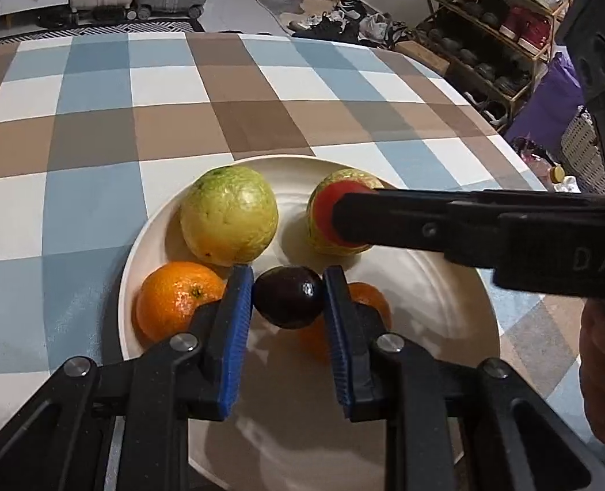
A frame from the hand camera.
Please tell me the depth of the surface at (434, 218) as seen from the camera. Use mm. It's roughly 111 mm from the lens.
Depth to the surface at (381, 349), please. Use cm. Estimated at 8.2 cm.
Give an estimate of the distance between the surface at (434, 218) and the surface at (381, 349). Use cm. About 5.1 cm apart.
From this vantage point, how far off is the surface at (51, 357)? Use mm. Roughly 130 mm.
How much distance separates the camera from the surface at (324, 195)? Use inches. About 7.4 in.
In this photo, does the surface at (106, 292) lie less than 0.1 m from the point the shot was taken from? No.
